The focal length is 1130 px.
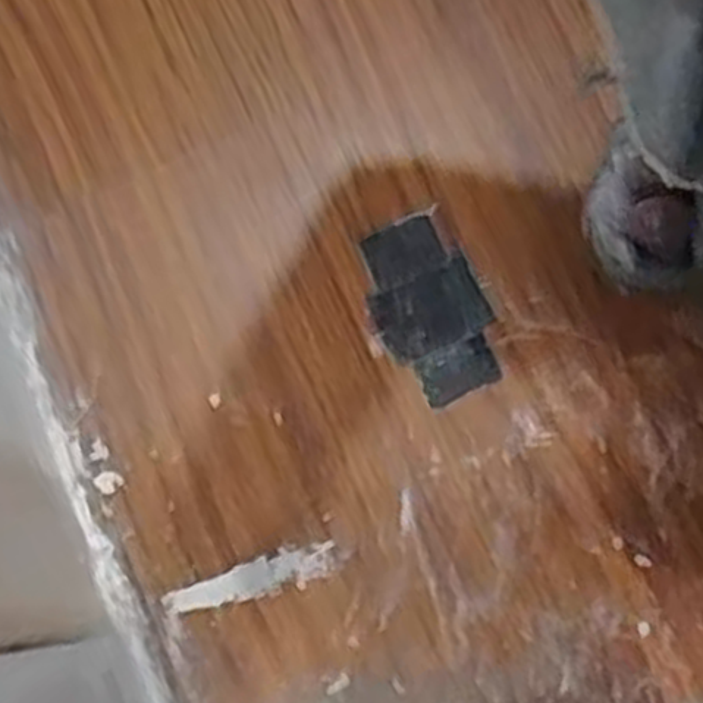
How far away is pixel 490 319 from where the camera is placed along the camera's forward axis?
66.8 centimetres

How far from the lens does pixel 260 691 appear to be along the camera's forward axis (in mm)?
633

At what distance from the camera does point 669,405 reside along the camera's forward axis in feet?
2.161

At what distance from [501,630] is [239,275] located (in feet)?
0.884

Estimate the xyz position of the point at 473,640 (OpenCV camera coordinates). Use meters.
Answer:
(0.068, 0.162, 0.632)

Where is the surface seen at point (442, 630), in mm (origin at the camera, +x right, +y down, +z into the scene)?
(51, 156, 633)

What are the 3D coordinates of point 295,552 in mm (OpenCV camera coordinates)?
(-31, 114, 648)

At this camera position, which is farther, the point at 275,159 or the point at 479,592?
the point at 275,159

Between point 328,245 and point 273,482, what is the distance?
14.5 centimetres

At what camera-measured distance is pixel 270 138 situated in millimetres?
716

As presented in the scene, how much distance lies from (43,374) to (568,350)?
31.0cm

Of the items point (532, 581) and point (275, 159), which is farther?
point (275, 159)

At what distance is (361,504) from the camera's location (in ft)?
2.142

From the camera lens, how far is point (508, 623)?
2.080 feet

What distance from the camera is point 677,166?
1.615 feet

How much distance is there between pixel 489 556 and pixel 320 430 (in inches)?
4.79

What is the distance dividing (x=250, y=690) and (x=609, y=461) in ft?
0.790

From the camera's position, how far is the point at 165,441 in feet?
2.175

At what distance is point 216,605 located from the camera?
0.643 metres

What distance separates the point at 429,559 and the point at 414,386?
100mm
